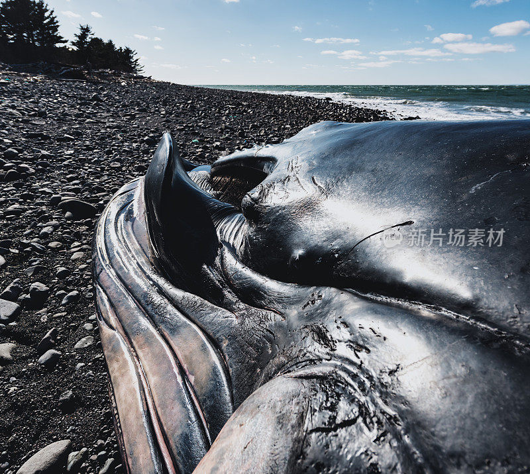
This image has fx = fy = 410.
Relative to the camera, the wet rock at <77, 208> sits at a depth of 2589 mm.
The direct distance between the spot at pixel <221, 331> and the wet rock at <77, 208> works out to 1800 mm.
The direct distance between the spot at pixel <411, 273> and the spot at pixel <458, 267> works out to 100 mm.
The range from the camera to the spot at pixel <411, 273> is 943 mm.
